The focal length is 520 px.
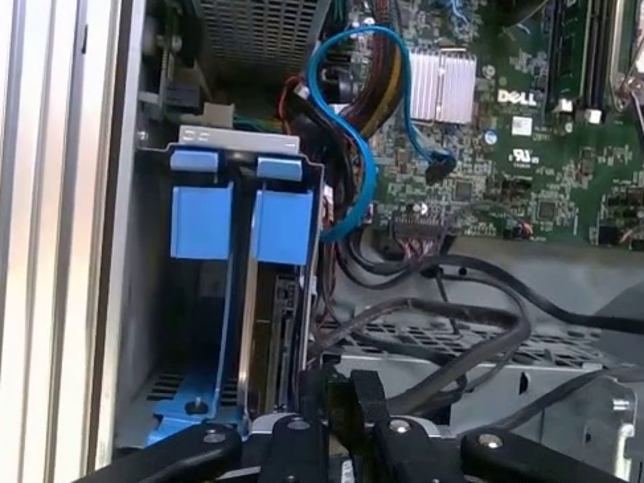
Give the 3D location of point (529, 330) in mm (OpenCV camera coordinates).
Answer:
(133, 57, 343)

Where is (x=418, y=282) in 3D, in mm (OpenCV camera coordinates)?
(64, 27, 353)

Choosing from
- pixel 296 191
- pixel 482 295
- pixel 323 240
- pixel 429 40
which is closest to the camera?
pixel 296 191

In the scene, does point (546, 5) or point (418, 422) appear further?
point (546, 5)

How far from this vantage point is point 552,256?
1.191ft

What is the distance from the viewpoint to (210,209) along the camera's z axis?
0.190 m

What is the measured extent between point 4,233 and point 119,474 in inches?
11.66

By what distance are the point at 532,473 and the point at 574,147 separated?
0.298m

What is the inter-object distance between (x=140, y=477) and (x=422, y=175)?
27.6cm

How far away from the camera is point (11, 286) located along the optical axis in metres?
0.333

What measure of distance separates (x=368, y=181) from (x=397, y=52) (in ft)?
0.243

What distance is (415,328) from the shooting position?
333 mm

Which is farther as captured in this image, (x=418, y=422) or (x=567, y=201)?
(x=567, y=201)

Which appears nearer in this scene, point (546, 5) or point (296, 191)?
point (296, 191)

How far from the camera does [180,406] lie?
8.74 inches

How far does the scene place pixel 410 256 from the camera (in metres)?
0.330

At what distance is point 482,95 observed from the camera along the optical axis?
338 millimetres

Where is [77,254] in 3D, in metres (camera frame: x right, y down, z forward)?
(-0.162, 0.009, 0.338)

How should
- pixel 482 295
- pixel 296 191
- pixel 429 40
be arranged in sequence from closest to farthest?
pixel 296 191 → pixel 429 40 → pixel 482 295

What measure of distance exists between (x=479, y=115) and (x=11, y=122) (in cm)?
30.3

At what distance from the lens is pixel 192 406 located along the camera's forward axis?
0.220 m

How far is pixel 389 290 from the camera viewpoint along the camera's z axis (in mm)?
352

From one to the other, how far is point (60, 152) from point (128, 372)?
18.5 cm
